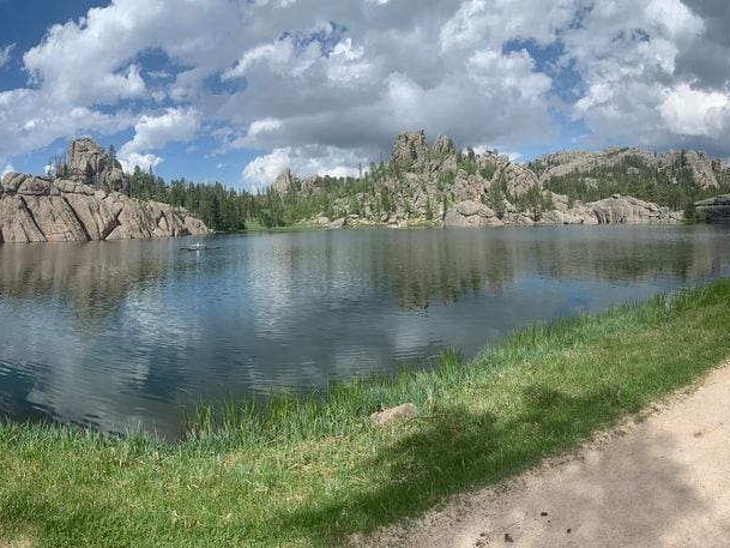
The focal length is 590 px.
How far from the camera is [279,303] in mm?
41819

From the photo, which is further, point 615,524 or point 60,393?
point 60,393

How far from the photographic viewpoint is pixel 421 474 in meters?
10.6

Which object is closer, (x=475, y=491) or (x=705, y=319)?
(x=475, y=491)

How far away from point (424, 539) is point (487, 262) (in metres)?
64.2

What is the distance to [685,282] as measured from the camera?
50042 millimetres

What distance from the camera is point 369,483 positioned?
10455mm

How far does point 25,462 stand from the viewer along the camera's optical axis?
11.3 meters

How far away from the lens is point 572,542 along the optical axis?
27.4ft

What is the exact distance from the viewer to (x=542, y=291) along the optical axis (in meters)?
45.7

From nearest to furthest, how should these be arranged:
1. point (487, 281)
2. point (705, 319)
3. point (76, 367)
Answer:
point (705, 319) < point (76, 367) < point (487, 281)

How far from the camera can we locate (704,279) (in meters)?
50.9

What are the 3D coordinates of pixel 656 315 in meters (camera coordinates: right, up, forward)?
(12.22, -1.78, 26.21)

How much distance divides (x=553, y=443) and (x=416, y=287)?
37.4m

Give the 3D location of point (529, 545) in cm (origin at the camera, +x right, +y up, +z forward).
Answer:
(222, -371, 834)

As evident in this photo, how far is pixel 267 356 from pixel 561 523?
774 inches

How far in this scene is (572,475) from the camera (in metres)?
10.2

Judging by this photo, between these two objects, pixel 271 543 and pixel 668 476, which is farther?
pixel 668 476

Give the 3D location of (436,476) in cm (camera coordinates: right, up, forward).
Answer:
(122, -352, 1044)

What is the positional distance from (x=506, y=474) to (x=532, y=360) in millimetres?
9394

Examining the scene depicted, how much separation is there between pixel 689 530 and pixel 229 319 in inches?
1204

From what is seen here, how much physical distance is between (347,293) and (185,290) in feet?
48.5

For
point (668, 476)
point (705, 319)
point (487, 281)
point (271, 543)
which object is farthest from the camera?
point (487, 281)
